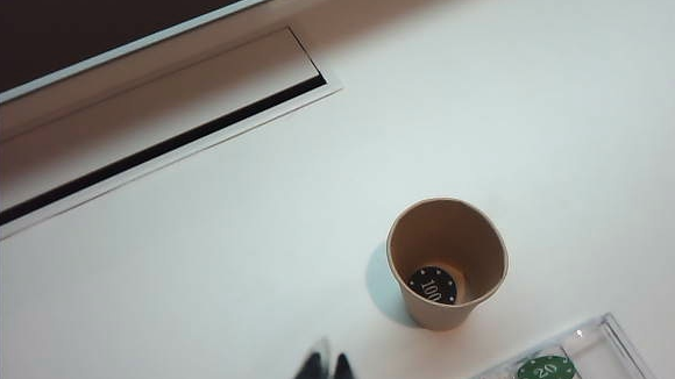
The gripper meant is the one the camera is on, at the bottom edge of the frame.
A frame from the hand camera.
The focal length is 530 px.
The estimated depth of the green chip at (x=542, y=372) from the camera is 36.1 centimetres.
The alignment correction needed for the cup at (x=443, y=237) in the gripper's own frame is 5.5 centimetres right and 15.4 centimetres down.
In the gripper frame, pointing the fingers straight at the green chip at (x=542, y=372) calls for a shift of 12.0 centimetres right and 22.0 centimetres down.
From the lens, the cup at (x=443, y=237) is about 38.5 centimetres away.
